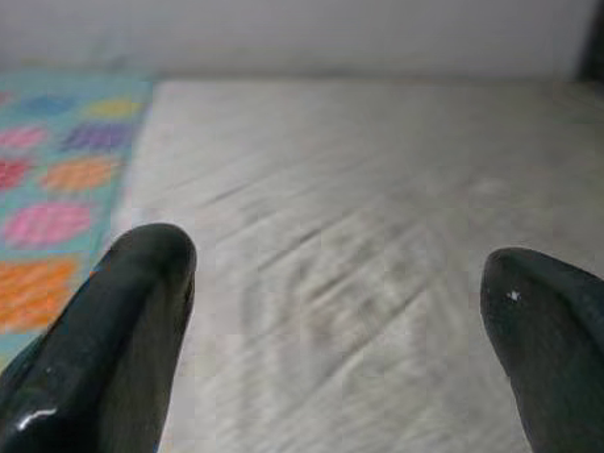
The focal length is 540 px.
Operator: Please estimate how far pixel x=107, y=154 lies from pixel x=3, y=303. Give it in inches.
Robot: 16.8 inches
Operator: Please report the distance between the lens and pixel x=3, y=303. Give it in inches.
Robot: 25.8 inches
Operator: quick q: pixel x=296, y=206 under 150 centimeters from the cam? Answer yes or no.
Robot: yes
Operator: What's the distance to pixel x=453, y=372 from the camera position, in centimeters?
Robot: 59.6 centimeters
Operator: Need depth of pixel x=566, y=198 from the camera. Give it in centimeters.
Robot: 96.2 centimeters
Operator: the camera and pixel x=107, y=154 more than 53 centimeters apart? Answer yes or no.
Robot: yes
